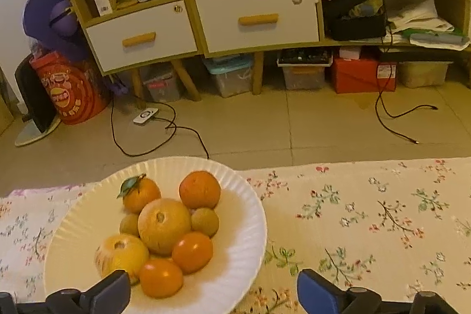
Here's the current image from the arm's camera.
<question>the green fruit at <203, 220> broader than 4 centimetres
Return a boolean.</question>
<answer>False</answer>
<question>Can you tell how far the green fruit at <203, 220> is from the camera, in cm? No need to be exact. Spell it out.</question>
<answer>Twenty-seven centimetres.</answer>
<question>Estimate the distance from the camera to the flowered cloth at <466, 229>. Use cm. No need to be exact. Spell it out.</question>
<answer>Twenty-three centimetres.</answer>
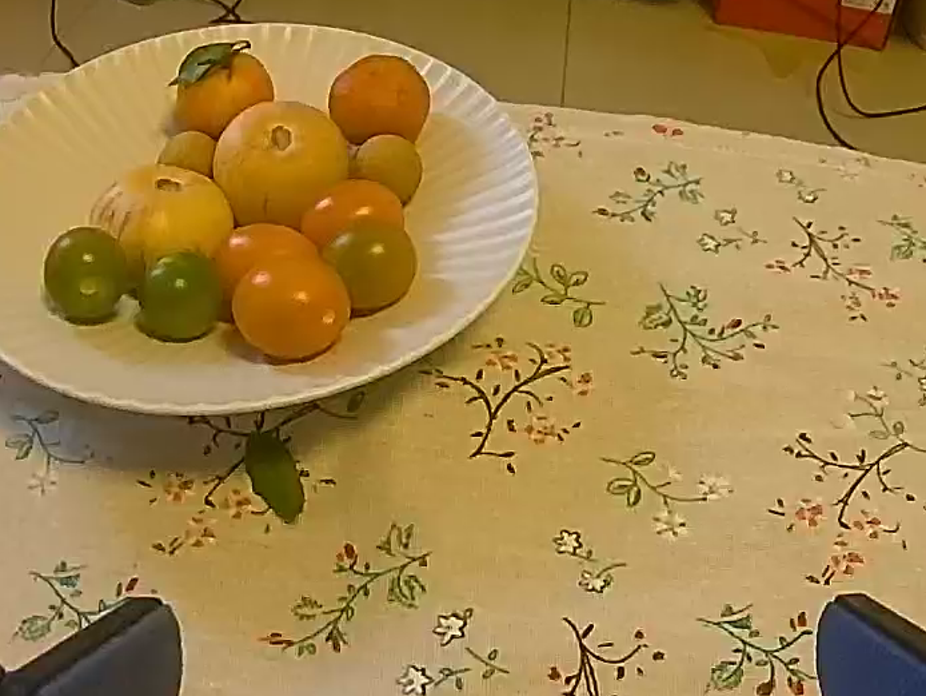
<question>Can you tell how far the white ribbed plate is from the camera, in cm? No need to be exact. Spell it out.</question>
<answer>Thirty-seven centimetres.</answer>
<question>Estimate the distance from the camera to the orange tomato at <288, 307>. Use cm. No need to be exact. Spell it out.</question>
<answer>Twenty-nine centimetres.</answer>
